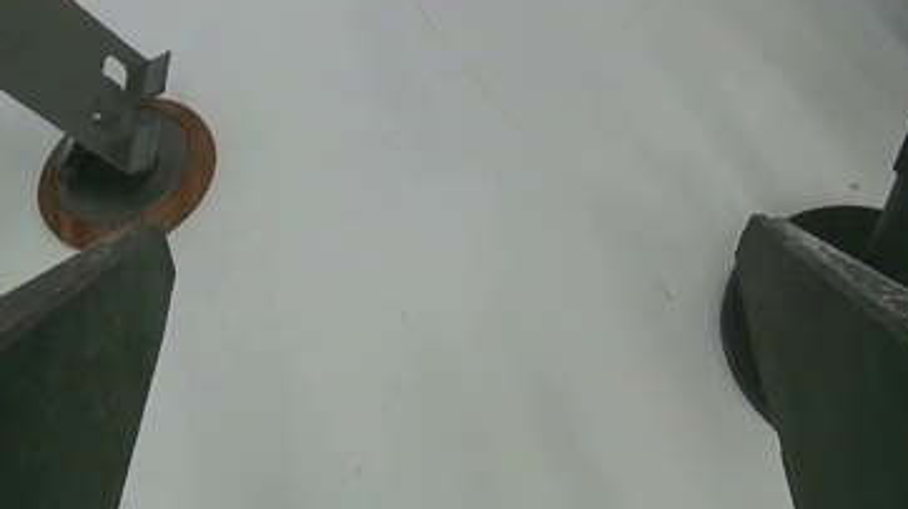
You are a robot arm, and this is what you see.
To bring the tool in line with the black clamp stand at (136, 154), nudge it left.
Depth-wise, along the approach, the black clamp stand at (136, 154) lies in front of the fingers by 19.8 cm.
